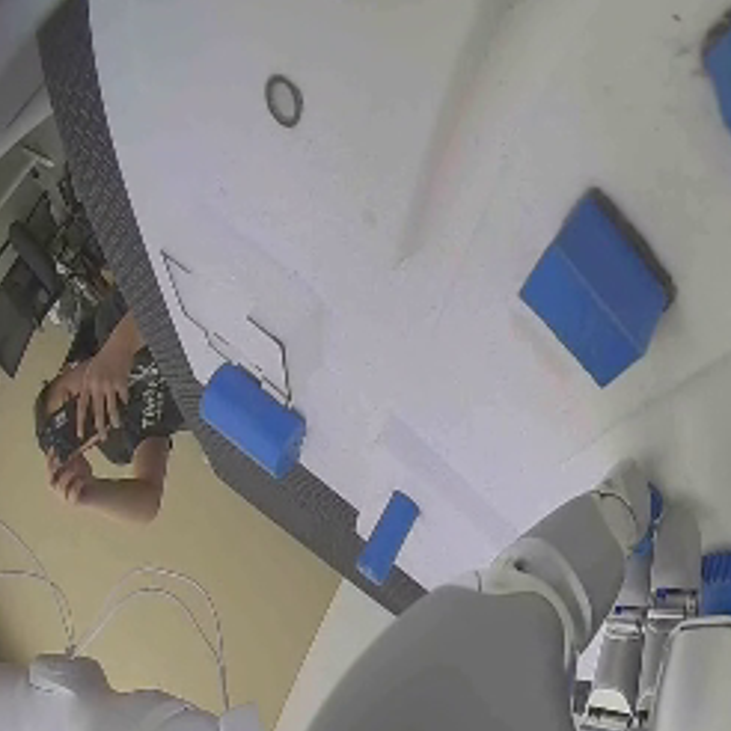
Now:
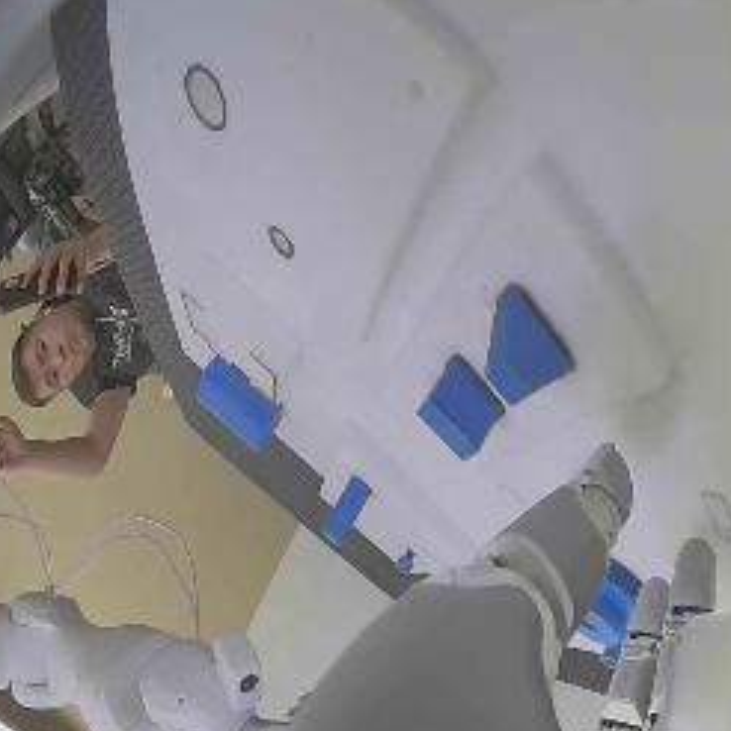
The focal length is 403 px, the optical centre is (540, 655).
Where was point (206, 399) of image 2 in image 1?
[214, 419]
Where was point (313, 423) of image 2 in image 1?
[342, 432]
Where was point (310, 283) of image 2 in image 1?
[325, 171]
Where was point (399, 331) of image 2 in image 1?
[469, 214]
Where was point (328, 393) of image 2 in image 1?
[357, 378]
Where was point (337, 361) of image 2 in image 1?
[368, 314]
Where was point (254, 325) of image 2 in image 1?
[255, 285]
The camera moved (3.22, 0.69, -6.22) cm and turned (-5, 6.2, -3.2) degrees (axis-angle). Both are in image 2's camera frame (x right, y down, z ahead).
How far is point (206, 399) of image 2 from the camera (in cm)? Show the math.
Match in image 1: (214, 419)
Lens distortion: too large to triangulate
Depth ≈ 20.2 cm
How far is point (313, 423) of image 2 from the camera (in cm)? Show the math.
Match in image 1: (342, 432)
Lens distortion: too large to triangulate
Depth ≈ 23.4 cm
